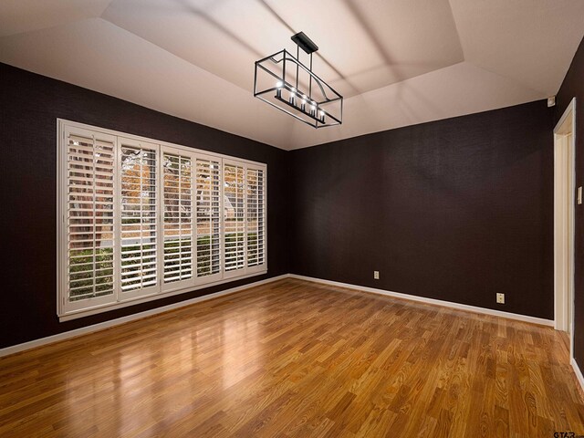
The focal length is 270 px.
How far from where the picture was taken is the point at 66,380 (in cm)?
210

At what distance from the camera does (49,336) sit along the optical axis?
2.70m

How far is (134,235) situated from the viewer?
3.23m

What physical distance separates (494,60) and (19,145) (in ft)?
15.2

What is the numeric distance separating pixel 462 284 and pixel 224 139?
4.11 metres

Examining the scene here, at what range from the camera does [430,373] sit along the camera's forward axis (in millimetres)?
2178

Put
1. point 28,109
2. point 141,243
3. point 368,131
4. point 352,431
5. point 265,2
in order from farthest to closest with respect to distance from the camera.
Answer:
point 368,131
point 141,243
point 28,109
point 265,2
point 352,431

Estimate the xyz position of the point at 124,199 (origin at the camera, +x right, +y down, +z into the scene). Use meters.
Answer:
(-1.97, -0.23, 3.15)

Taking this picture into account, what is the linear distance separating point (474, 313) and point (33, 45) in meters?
5.54

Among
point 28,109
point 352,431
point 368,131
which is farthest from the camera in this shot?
point 368,131

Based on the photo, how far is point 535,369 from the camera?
87.6 inches

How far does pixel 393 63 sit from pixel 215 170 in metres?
2.77

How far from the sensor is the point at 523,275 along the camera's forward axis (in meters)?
3.25

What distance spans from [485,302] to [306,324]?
237cm

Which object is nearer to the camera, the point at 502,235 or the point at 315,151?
the point at 502,235

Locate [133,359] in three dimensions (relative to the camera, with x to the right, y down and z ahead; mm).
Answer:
(-1426, 1261, 2412)

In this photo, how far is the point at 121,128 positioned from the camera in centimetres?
318

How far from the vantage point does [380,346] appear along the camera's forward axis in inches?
104

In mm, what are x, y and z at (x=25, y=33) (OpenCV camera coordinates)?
(-2238, -1557, 2246)

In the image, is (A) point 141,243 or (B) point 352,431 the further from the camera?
(A) point 141,243

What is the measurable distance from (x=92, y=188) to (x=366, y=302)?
379 centimetres

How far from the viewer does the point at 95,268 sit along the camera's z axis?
9.57 feet

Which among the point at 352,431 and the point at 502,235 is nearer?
the point at 352,431
